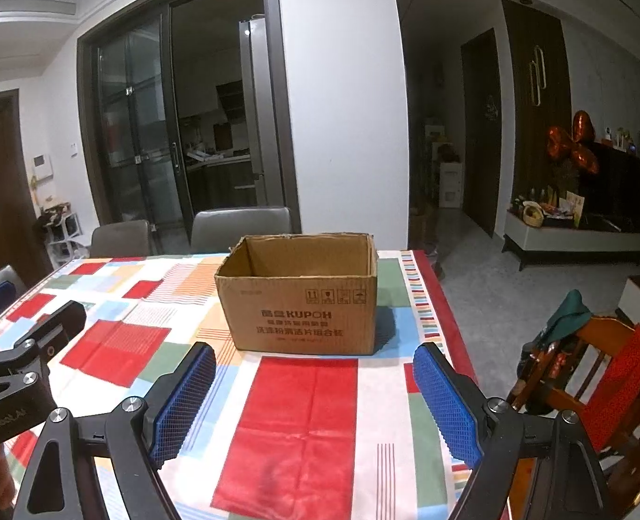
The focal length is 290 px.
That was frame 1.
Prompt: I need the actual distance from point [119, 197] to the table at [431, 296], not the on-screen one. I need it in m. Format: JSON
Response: {"estimate_m": 2.18}

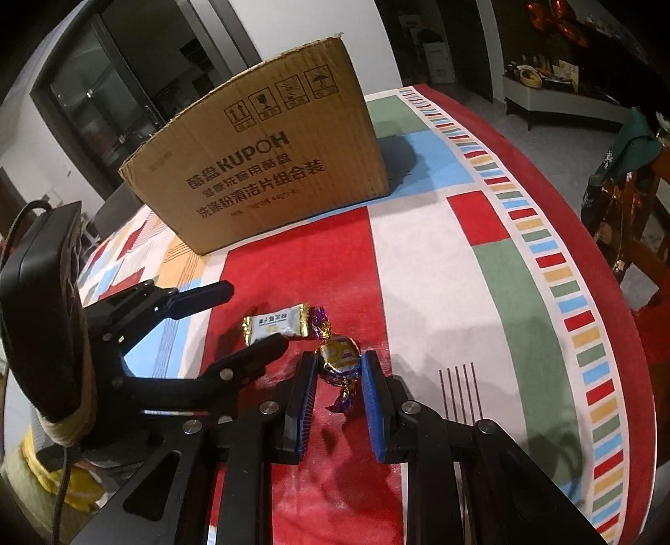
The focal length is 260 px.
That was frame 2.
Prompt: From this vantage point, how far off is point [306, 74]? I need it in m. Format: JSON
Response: {"estimate_m": 0.13}

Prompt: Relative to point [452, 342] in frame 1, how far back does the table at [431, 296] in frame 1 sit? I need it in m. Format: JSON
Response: {"estimate_m": 0.13}

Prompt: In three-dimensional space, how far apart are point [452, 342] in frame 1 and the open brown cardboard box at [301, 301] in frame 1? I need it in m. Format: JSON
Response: {"estimate_m": 0.27}

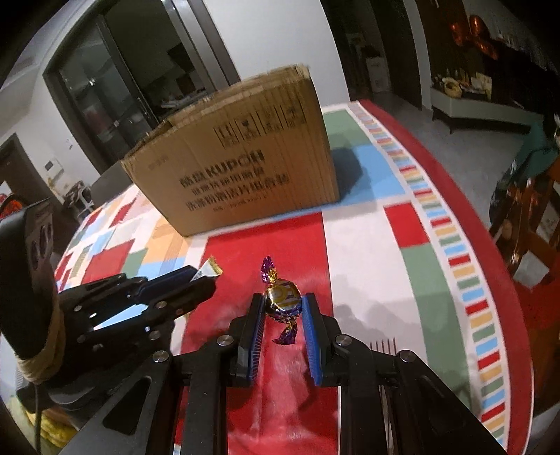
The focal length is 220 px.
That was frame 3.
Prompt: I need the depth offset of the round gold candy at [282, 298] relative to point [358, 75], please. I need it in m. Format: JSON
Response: {"estimate_m": -2.27}

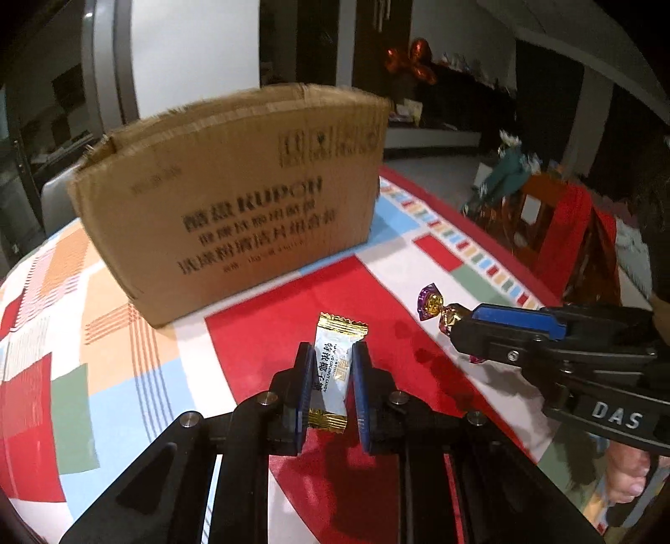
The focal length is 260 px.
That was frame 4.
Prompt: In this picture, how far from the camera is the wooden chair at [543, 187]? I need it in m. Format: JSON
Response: {"estimate_m": 0.38}

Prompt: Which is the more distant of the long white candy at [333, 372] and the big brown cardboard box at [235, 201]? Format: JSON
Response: {"estimate": "big brown cardboard box"}

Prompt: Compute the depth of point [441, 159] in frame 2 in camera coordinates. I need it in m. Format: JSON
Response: {"estimate_m": 0.24}

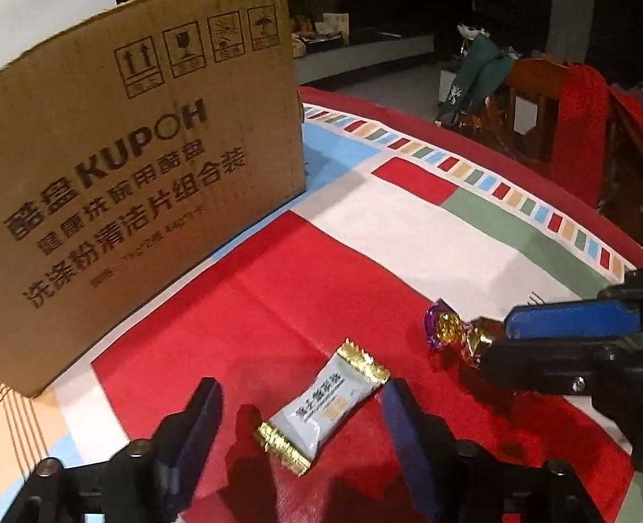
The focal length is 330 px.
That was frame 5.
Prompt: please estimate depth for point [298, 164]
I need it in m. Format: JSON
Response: {"estimate_m": 0.21}

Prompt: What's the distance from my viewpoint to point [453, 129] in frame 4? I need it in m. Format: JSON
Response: {"estimate_m": 2.36}

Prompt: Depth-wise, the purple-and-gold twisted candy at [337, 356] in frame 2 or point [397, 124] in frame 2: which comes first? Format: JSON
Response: {"estimate": "purple-and-gold twisted candy at [337, 356] in frame 2"}

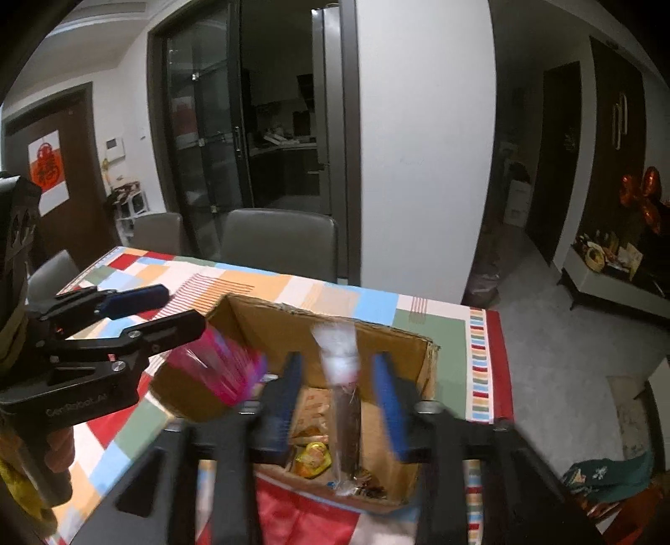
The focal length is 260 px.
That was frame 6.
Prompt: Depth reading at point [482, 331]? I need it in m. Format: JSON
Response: {"estimate_m": 0.42}

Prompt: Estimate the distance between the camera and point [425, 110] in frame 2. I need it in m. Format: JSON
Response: {"estimate_m": 0.32}

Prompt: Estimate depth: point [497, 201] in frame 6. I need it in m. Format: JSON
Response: {"estimate_m": 2.69}

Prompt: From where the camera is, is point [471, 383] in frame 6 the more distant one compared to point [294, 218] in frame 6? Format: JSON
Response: {"estimate": false}

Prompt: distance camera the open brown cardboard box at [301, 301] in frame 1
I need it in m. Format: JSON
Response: {"estimate_m": 0.40}

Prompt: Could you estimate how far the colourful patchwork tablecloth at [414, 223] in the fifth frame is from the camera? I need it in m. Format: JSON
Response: {"estimate_m": 0.21}

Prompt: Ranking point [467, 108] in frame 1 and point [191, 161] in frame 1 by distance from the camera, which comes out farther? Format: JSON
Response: {"estimate": "point [191, 161] in frame 1"}

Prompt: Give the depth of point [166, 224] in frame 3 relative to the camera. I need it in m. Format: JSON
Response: {"estimate_m": 0.36}

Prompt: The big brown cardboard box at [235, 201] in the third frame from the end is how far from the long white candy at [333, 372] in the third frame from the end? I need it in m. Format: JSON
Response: {"estimate_m": 0.12}

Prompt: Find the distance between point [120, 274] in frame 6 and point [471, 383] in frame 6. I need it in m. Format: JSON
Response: {"estimate_m": 1.03}

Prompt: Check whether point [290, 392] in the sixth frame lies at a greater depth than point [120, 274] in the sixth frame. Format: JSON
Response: {"estimate": false}

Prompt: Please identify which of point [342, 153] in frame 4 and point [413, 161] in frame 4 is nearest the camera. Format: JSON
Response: {"estimate": "point [342, 153] in frame 4"}

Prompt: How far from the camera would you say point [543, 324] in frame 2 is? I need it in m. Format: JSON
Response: {"estimate_m": 0.12}

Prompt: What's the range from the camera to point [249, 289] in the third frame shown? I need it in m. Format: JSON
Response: {"estimate_m": 0.22}

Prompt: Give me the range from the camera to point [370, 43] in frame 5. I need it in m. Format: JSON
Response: {"estimate_m": 2.26}

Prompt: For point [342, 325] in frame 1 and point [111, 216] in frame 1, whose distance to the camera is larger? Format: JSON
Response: {"estimate": "point [111, 216] in frame 1"}

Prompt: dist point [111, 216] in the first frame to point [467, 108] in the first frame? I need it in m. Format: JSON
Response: {"estimate_m": 3.83}

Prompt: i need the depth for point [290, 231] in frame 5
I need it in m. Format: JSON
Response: {"estimate_m": 0.21}

